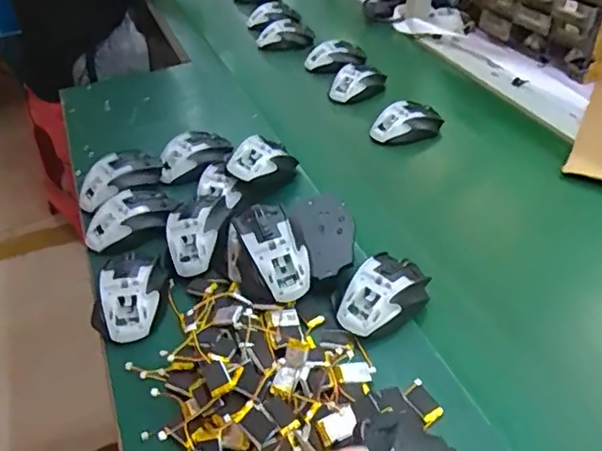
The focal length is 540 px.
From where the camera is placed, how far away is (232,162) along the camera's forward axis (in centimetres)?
69.5

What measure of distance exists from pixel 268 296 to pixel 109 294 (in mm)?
165

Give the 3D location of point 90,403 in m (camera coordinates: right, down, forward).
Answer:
(-0.647, 0.546, 1.670)

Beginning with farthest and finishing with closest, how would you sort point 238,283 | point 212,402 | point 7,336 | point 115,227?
point 7,336 > point 115,227 > point 238,283 > point 212,402

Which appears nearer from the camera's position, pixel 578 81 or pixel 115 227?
pixel 115 227

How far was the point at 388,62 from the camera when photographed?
1.168 meters

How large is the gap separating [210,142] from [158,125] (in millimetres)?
217

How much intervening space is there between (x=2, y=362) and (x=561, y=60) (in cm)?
169.7

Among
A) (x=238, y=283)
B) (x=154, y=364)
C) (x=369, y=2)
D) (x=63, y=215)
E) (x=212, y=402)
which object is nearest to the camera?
(x=212, y=402)

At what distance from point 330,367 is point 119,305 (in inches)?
9.02

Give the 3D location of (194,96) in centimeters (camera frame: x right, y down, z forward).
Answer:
(-19.8, -23.8, 100.7)

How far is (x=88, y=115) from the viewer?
0.947 metres

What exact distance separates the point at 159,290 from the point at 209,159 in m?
0.257

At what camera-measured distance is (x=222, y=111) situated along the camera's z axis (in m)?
1.093

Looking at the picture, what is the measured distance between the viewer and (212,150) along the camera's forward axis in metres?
0.785

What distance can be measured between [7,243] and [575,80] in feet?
6.277

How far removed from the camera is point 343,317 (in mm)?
545

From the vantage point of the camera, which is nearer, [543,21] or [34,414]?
[543,21]

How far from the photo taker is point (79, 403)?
5.474 feet

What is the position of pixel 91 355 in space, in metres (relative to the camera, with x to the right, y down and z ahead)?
(-0.634, 0.393, 1.648)

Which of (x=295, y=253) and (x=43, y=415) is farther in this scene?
(x=43, y=415)

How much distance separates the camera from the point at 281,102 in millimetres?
1086

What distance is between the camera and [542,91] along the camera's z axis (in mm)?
951
